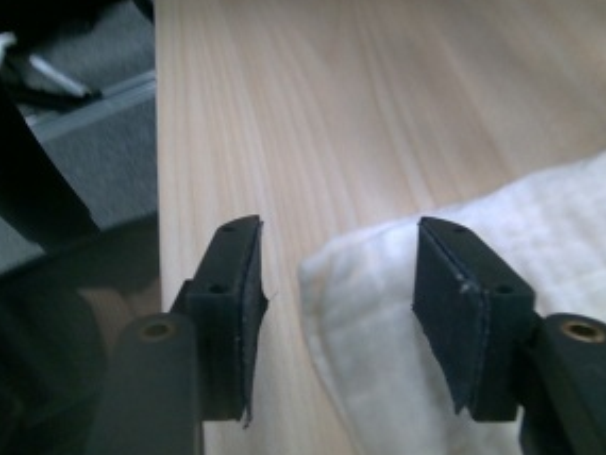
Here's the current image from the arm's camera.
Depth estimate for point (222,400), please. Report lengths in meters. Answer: 0.076 m
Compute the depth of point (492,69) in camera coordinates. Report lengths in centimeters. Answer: 14.9 cm
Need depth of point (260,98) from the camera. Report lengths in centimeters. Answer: 17.0 cm
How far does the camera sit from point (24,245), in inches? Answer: 42.2 in
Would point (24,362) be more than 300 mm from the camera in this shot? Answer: No
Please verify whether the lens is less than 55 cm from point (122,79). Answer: No
